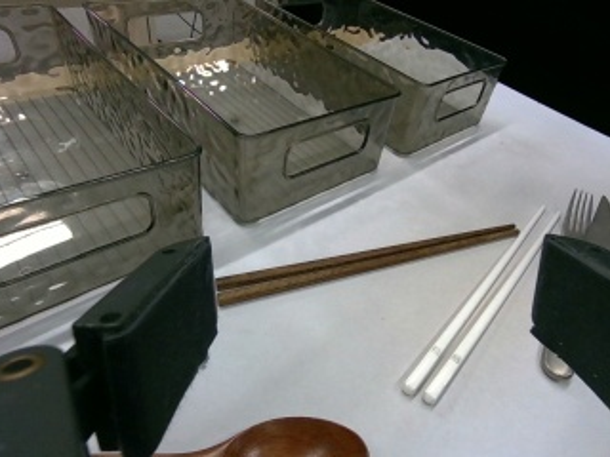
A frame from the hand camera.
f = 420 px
Question: depth of the surface at (x=189, y=404)
A: 21.2 centimetres
B: 10.7 centimetres
C: 41.9 centimetres
Answer: A

Question: For my depth test, please say which of the surface at (x=6, y=189) and the surface at (x=366, y=80) is the farther object.
A: the surface at (x=6, y=189)
B: the surface at (x=366, y=80)
Answer: B

Question: Which is farther from the spot the photo was taken from, the surface at (x=401, y=37) or the surface at (x=147, y=408)?
A: the surface at (x=147, y=408)
B: the surface at (x=401, y=37)
Answer: B

Question: Camera-to-surface at (x=525, y=397) range?
A: 23.0 centimetres
B: 13.2 centimetres
Answer: A

Question: Looking at this photo, what's the depth of the surface at (x=119, y=237)?
A: 14.7 centimetres
B: 28.4 centimetres
Answer: B

Question: How far would I have to move to get from the surface at (x=189, y=404) to the surface at (x=119, y=237) in a straight line?
A: 17.8 centimetres
B: 25.0 centimetres
C: 12.7 centimetres
D: 9.1 centimetres
Answer: C

